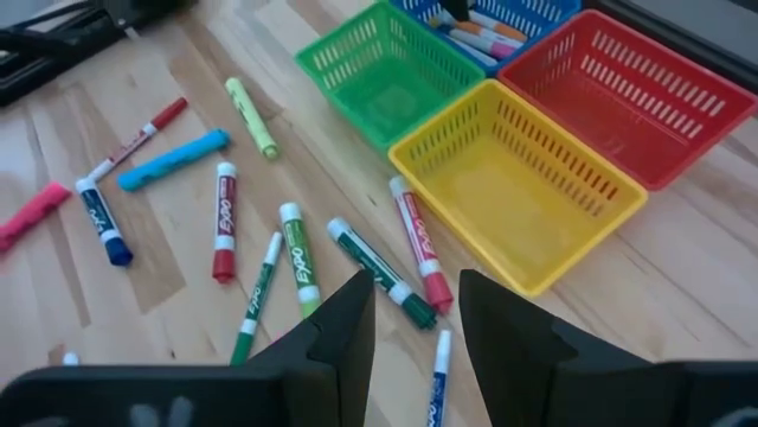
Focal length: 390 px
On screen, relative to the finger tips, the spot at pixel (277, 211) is higher.
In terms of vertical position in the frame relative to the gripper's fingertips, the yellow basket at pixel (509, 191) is further up.
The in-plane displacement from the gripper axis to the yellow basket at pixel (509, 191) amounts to 9.9 cm to the right and 4.0 cm down.
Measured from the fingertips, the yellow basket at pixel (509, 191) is 24.5 cm away.
